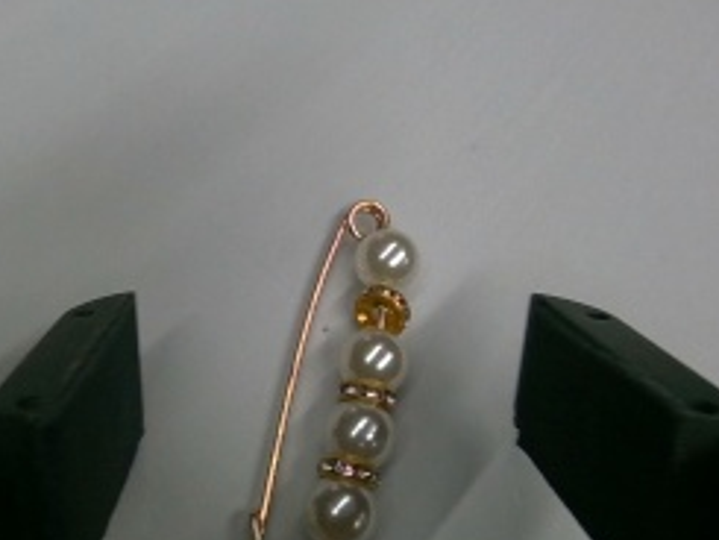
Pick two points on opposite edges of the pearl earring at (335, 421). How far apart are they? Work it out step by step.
Real size ~ 2.0 cm
Edges: (282, 407), (392, 437)
Size in pixels = sqrt((392 - 282)**2 + (437 - 407)**2) = 114 px
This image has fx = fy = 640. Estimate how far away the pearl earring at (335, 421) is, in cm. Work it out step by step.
Depth = focal length * real size / size in pixels = 640 * 2.0 / 114 = 11.2 cm
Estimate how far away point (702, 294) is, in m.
0.132
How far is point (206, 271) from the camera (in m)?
0.124
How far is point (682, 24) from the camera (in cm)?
15.4
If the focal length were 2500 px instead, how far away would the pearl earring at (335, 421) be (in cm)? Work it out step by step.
Depth = focal length * real size / size in pixels = 2500 * 2.0 / 114 = 43.9 cm
